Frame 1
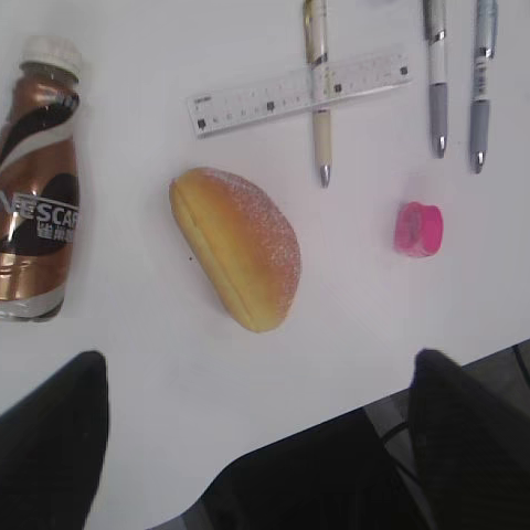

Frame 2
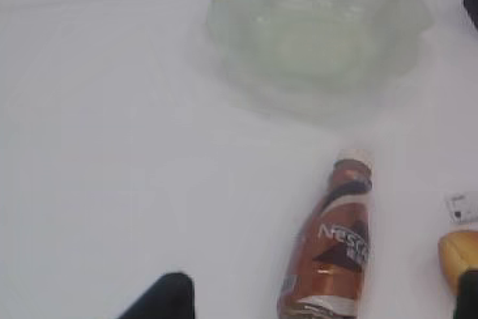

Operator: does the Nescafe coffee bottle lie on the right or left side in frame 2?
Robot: right
